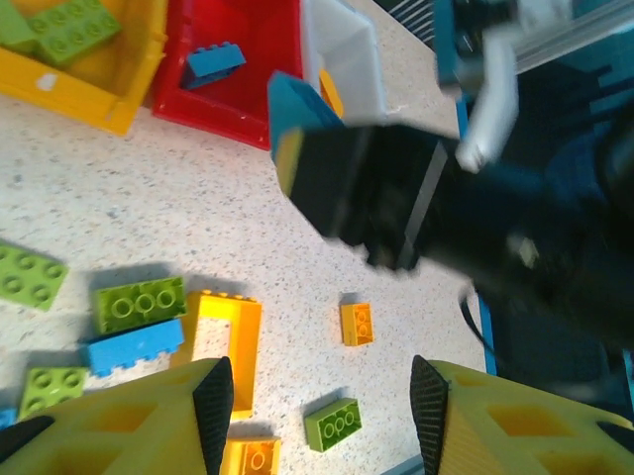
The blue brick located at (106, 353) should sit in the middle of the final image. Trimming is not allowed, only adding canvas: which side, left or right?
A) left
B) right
A
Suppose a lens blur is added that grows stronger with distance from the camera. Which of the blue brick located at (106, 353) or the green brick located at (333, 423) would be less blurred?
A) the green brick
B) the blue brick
B
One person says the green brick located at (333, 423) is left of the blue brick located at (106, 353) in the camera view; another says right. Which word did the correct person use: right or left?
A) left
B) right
B
